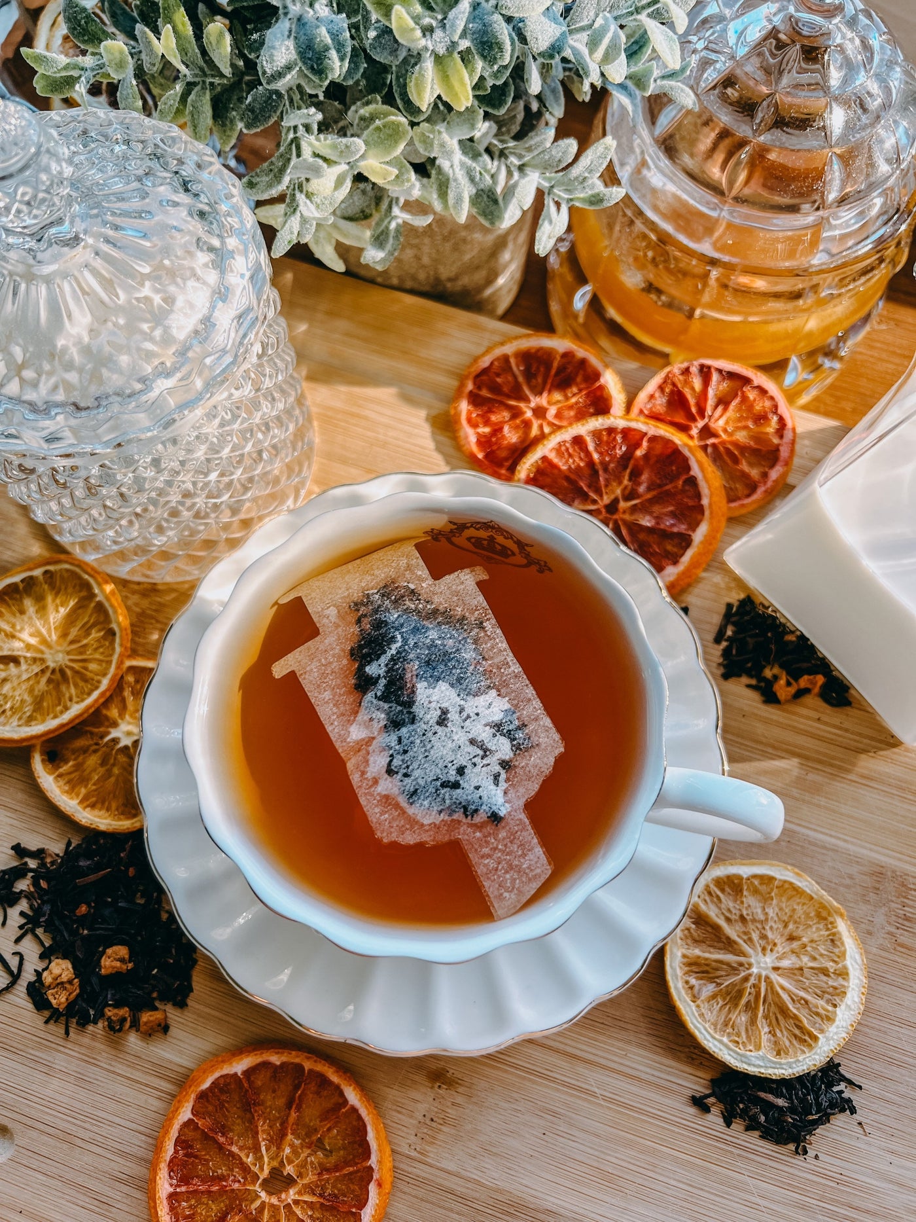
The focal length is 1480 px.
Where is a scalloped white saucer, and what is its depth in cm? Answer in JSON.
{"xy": [421, 985], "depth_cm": 35.9}
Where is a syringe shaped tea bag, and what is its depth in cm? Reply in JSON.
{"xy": [431, 711], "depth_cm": 34.4}
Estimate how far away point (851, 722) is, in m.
0.41
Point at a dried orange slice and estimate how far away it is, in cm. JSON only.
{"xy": [767, 969], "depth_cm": 38.8}
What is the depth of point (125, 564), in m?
0.41
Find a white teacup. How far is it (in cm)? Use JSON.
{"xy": [563, 898], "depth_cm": 32.1}
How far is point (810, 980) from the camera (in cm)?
38.6
